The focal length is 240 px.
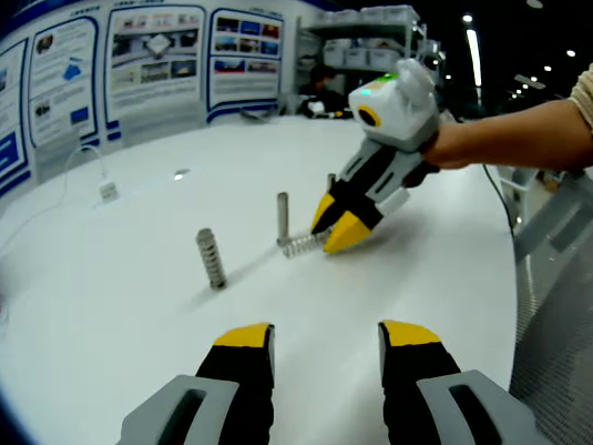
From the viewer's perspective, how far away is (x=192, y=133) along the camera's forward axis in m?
0.90

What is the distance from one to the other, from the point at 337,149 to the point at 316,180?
253mm

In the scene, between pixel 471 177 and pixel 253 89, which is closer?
pixel 471 177

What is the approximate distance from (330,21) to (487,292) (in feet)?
10.07

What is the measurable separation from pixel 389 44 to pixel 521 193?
3.45 m

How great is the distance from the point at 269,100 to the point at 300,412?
283.3cm

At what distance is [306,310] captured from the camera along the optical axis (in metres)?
0.18

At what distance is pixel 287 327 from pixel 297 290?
0.133ft

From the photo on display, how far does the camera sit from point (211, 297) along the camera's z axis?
0.19 meters

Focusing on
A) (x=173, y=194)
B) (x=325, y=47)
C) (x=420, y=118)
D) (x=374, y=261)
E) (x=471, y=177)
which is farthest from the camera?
(x=325, y=47)

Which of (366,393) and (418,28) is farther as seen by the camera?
(418,28)

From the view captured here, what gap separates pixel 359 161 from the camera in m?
0.25

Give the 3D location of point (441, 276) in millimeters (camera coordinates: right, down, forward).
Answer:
(147, 58, 204)

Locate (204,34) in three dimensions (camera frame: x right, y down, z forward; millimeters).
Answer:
(-919, -1711, 1550)

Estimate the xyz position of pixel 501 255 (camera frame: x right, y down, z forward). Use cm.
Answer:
(26.6, 4.7, 22.0)

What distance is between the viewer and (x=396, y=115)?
0.17 m

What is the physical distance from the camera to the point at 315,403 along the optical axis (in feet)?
0.38

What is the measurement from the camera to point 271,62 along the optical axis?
2.23m

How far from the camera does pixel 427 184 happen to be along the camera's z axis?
1.388 ft

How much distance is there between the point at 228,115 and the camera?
7.263 ft

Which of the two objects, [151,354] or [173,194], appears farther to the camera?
[173,194]

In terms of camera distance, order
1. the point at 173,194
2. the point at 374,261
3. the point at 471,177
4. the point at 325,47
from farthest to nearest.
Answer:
the point at 325,47 → the point at 471,177 → the point at 173,194 → the point at 374,261
